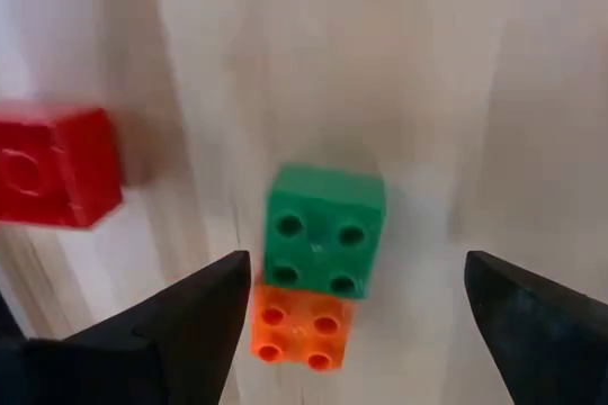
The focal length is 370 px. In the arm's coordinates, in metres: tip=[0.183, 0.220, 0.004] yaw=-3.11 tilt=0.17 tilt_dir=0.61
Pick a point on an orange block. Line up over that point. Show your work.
Orange block: at (302, 318)
Spot straight below the gripper: (362, 269)
Gap right in the picture ≈ -0.017 m
Gap up in the picture ≈ -0.013 m
Picture right, in the arm's axes = (cos(yaw), sin(yaw)) = (cos(-3.11), sin(-3.11)) = (-1.000, -0.032)
Picture up, in the arm's axes = (-sin(yaw), cos(yaw)) = (0.032, -1.000)
Move = gap right * picture right + gap up * picture up = -0.017 * (-1.000, -0.032) + (-0.013) * (0.032, -1.000) = (0.017, 0.014) m
Goal = tip + move = (0.183, 0.220) + (0.017, 0.014) = (0.200, 0.234) m
Distance to move = sqrt(0.017^2 + 0.014^2) = 0.022 m
Already lined up (within 0.02 m)? 0.022 >= 0.02, so no
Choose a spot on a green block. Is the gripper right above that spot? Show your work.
Green block: at (324, 204)
Spot straight below the gripper: (362, 269)
Gap right in the picture ≈ -0.010 m
Gap up in the picture ≈ 0.025 m
Picture right, in the arm's axes = (cos(yaw), sin(yaw)) = (cos(-3.11), sin(-3.11)) = (-1.000, -0.032)
Picture up, in the arm's axes = (-sin(yaw), cos(yaw)) = (0.032, -1.000)
Move = gap right * picture right + gap up * picture up = -0.010 * (-1.000, -0.032) + 0.025 * (0.032, -1.000) = (0.011, -0.025) m
Goal = tip + move = (0.183, 0.220) + (0.011, -0.025) = (0.194, 0.195) m
Distance to move = sqrt(0.011^2 + (-0.025)^2) = 0.027 m
Lined up (within 0.02 m)? 0.027 >= 0.02, so no
